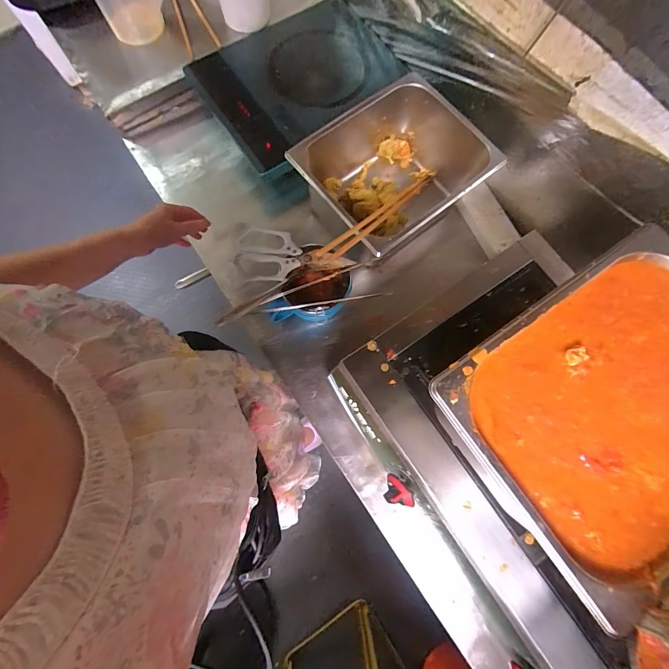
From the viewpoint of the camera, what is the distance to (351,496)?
125.2 centimetres

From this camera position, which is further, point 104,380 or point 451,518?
point 451,518

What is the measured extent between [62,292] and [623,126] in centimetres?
71.7

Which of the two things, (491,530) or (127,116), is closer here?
(491,530)

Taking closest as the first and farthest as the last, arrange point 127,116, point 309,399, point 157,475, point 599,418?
point 157,475, point 599,418, point 309,399, point 127,116

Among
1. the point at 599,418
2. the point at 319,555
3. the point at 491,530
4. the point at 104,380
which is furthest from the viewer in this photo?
the point at 319,555

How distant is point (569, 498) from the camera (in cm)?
32.0

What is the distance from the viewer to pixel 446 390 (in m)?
0.325

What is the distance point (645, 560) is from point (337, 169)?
0.794m

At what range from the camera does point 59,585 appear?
13.9cm

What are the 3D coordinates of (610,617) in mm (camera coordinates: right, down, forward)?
(236, 243, 288)

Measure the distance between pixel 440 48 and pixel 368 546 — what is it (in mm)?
1451

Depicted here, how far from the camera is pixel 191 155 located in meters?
0.753

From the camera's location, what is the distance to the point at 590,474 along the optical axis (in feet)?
1.062

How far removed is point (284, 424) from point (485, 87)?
0.727m

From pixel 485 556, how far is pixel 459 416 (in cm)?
27.4

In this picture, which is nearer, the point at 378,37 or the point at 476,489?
the point at 476,489

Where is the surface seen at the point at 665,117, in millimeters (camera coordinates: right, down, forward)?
(430, -282, 444)

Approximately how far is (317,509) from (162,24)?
1.477m

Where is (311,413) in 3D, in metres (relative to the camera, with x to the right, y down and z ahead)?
(-0.045, 0.155, 0.644)

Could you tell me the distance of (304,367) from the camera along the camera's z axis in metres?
0.664

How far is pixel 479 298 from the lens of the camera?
53.4cm

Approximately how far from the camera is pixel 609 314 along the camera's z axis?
36.6 cm
